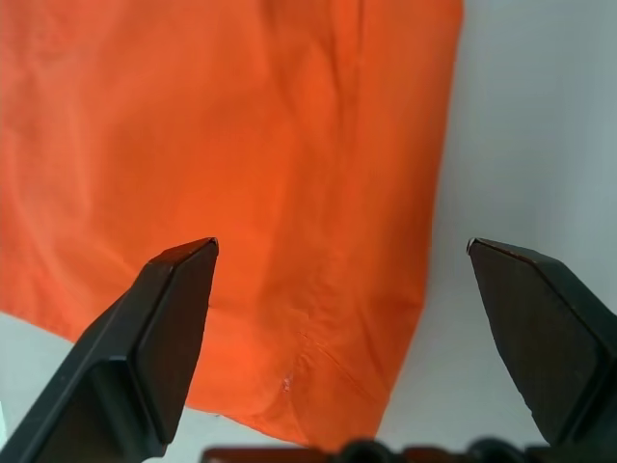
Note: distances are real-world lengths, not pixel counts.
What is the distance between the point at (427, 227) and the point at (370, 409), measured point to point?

2.5 inches

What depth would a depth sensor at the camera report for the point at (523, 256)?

3.2 inches

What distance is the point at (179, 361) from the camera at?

3.0 inches

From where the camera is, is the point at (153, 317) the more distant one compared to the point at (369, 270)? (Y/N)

N

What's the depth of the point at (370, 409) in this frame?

5.1 inches

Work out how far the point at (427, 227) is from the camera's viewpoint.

4.9 inches

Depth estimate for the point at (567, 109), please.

4.3 inches

